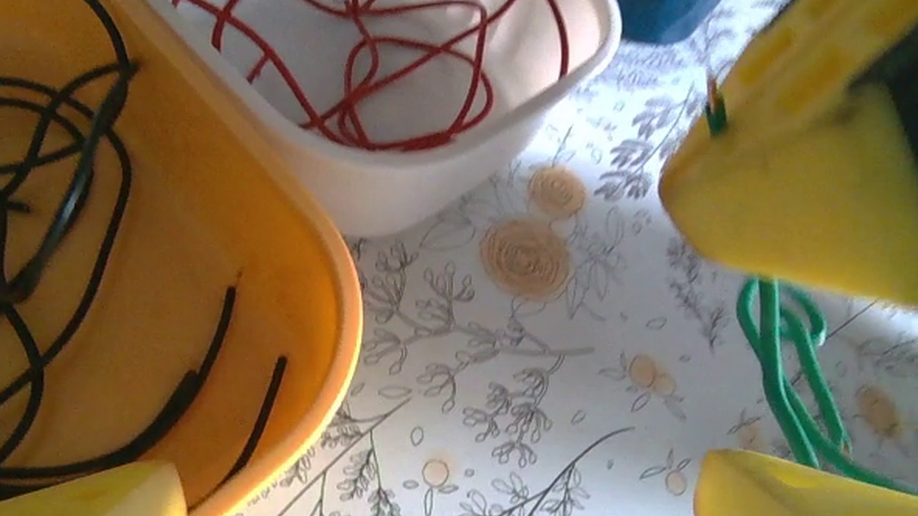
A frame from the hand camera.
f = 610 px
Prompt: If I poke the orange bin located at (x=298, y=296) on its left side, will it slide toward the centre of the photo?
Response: Yes.

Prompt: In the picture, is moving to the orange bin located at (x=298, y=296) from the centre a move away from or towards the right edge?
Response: Away from.

